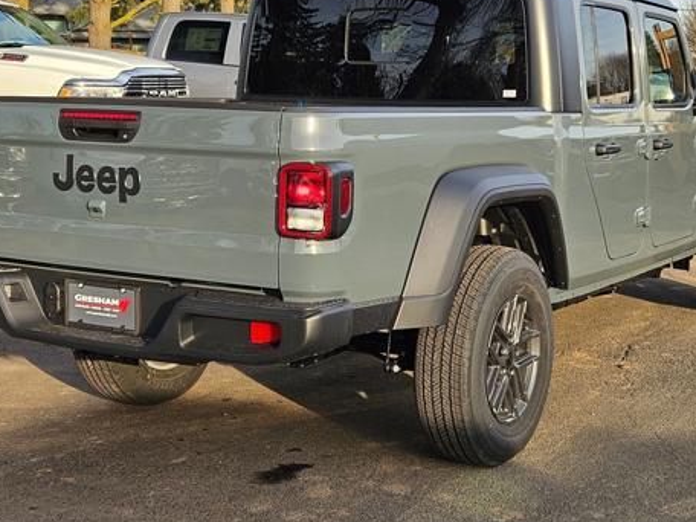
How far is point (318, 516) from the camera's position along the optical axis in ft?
13.5

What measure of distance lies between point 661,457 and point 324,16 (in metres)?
2.64

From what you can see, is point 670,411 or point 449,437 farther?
point 670,411

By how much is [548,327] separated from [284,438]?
121 cm

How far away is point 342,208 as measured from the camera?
386 cm

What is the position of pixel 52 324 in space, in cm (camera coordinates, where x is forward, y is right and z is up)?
(445, -112, -24)

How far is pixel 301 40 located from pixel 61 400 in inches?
83.2

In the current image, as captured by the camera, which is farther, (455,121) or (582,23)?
(582,23)

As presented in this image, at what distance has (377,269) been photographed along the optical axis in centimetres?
409

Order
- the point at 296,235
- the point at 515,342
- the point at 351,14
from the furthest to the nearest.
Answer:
the point at 351,14, the point at 515,342, the point at 296,235

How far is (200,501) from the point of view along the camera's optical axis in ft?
14.0

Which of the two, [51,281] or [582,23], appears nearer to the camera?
[51,281]

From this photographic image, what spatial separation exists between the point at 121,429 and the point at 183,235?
54.5 inches

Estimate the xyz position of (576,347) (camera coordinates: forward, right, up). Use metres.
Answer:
(6.70, 1.30, -0.49)

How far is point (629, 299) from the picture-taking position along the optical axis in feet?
26.7

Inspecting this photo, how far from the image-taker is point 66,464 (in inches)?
183

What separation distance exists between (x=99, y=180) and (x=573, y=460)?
2.18 metres

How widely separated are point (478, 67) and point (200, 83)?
11019 mm

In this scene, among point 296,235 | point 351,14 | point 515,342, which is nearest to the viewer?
point 296,235

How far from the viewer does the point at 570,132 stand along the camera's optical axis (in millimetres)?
5107

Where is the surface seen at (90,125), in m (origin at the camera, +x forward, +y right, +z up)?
(4.25, -0.93, 0.49)

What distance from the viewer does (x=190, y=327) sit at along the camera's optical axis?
4045 mm

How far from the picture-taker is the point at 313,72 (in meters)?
5.82
